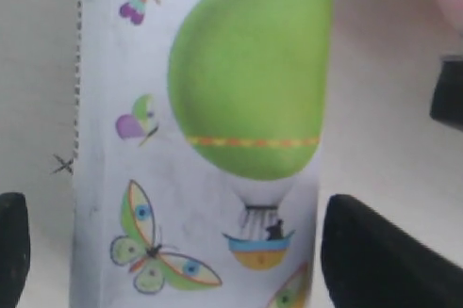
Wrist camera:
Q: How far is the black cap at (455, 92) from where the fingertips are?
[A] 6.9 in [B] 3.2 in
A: B
